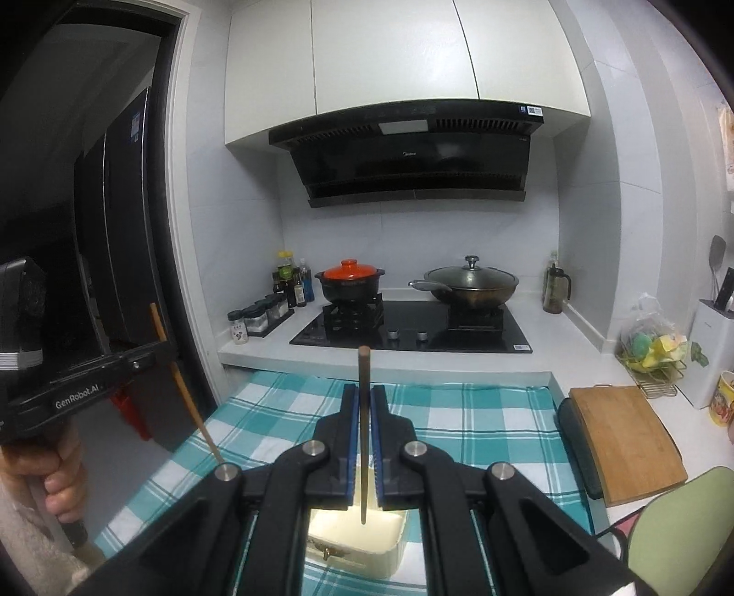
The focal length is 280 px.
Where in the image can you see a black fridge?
(105, 275)

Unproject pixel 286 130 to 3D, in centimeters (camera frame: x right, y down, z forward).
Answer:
(-24.8, -61.0, 75.2)

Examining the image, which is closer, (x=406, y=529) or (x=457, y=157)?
(x=406, y=529)

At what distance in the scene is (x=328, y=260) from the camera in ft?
4.183

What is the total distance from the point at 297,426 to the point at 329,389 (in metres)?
0.150

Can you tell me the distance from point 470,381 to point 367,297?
1.516ft

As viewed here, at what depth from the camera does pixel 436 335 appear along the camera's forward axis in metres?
0.854

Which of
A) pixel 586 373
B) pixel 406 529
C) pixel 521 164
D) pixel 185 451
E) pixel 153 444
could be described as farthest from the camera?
pixel 153 444

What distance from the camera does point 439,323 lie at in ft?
3.062

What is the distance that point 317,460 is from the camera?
7.2 cm

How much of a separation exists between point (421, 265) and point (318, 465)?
1.165 m

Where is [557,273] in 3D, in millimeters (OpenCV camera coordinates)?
(751, -167, 890)

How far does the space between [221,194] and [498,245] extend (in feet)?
3.586

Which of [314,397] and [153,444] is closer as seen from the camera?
[314,397]

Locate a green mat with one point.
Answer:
(688,527)

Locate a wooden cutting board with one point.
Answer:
(628, 440)

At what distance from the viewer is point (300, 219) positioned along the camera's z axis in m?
1.237

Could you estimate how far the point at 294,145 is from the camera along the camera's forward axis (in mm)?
855

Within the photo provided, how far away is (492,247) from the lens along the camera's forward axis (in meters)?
1.059

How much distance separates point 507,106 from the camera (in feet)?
1.834
